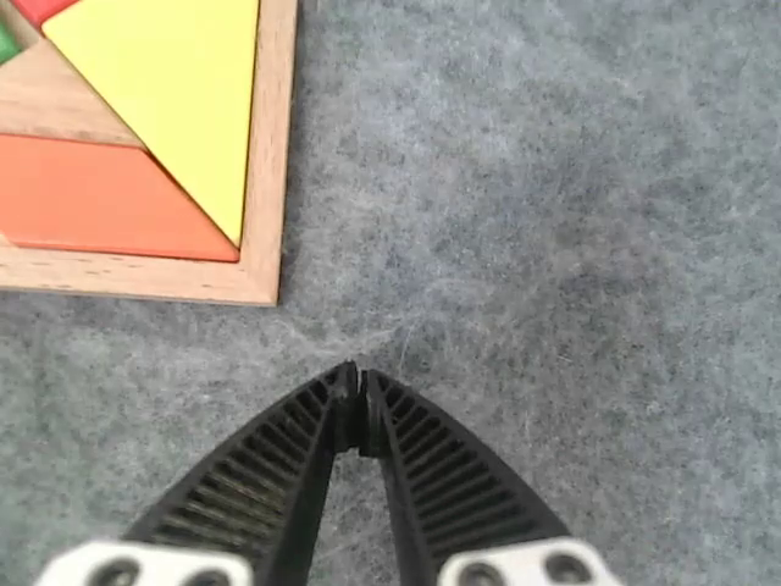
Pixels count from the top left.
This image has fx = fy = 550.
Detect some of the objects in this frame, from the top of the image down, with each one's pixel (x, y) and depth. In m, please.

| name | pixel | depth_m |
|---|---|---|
| yellow triangle block | [179, 73] | 0.139 |
| wooden puzzle tray | [144, 143] | 0.135 |
| orange parallelogram block | [55, 194] | 0.128 |

